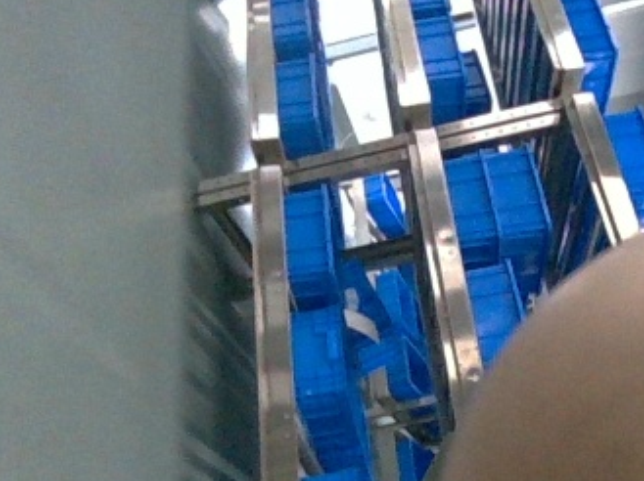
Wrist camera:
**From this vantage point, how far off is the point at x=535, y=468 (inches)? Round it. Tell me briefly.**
Looks like 3 inches.

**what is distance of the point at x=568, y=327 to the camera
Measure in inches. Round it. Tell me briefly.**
Maybe 3 inches.

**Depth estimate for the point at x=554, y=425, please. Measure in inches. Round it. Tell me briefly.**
3 inches.

